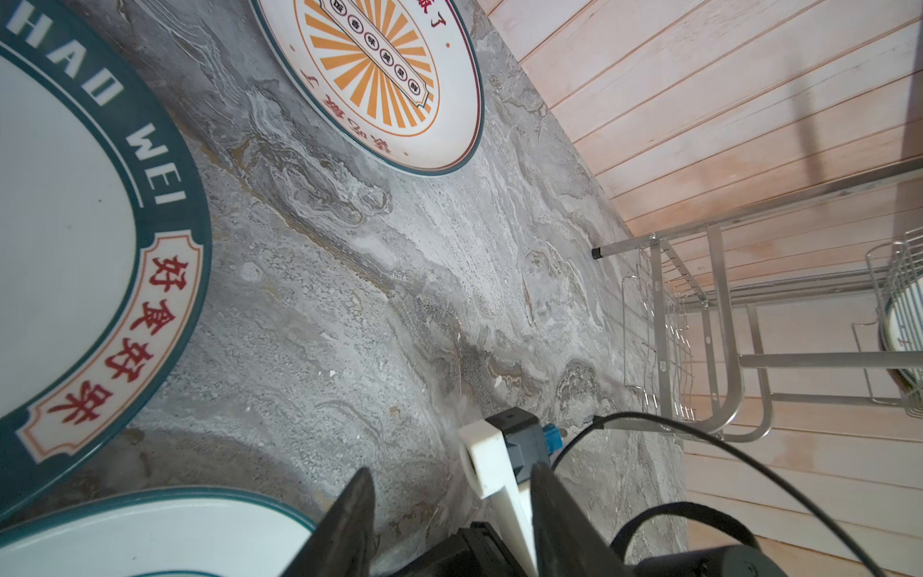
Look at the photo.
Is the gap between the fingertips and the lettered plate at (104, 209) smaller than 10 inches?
Yes.
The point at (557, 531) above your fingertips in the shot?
No.
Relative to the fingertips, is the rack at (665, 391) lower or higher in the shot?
Higher.
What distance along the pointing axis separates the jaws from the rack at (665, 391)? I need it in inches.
9.0 inches.
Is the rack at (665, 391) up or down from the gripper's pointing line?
Down.
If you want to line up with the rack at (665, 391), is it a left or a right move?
Right.
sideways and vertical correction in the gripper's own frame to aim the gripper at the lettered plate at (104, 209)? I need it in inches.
Left by 5.7 inches and up by 2.3 inches.
